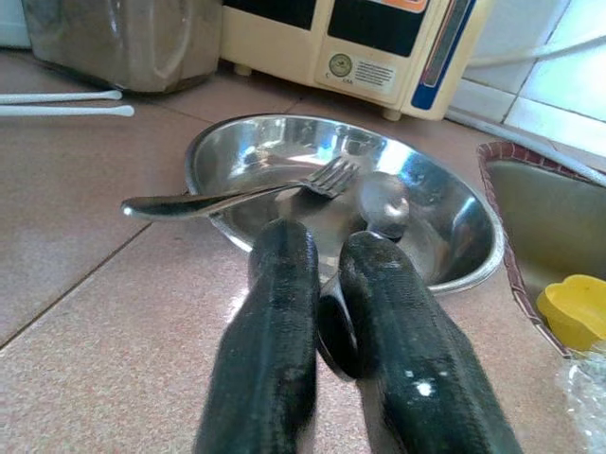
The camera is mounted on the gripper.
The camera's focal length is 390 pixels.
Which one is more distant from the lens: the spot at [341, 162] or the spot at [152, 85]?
The spot at [152, 85].
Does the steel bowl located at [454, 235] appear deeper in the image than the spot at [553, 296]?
No.
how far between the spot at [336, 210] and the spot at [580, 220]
342 mm.
